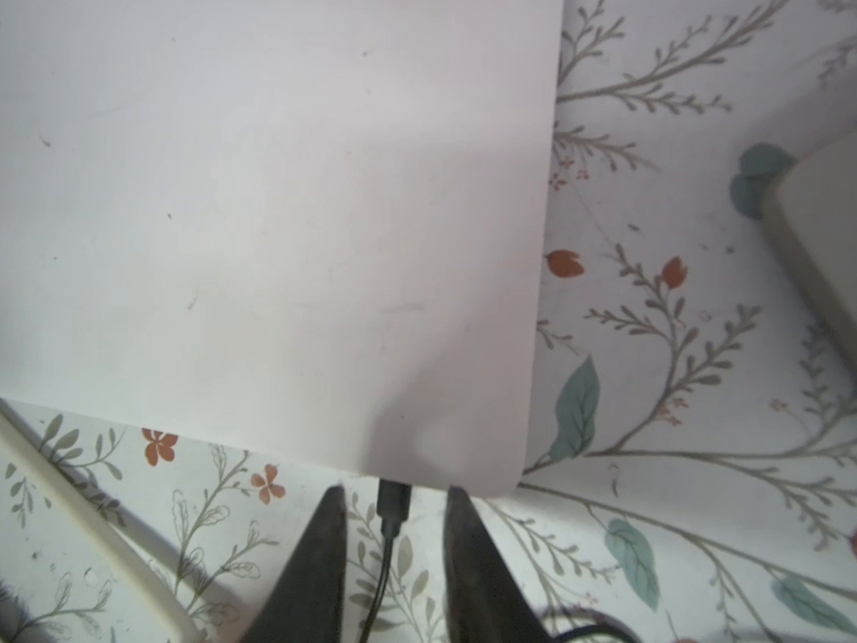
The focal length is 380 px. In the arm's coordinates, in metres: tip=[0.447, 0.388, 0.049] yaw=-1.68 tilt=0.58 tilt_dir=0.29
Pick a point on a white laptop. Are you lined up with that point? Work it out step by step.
White laptop: pixel (258, 146)
Where the gripper would land: (407, 492)
Offset right in the image ≈ -0.044 m
Offset up in the image ≈ 0.093 m
Image right, in the arm's axes = (cos(yaw), sin(yaw)) = (cos(-1.68), sin(-1.68)) = (-0.109, -0.994)
Image up, in the arm's axes = (-sin(yaw), cos(yaw)) = (0.994, -0.109)
Move = offset right · image right + offset up · image up = -0.044 · (-0.109, -0.994) + 0.093 · (0.994, -0.109) = (0.097, 0.034) m
New position = tip + move = (0.447, 0.388) + (0.097, 0.034) = (0.544, 0.422) m
Distance to move = √(0.097² + 0.034²) = 0.103 m
Lined up (within 0.02 m)? 0.103 ≥ 0.02, so no
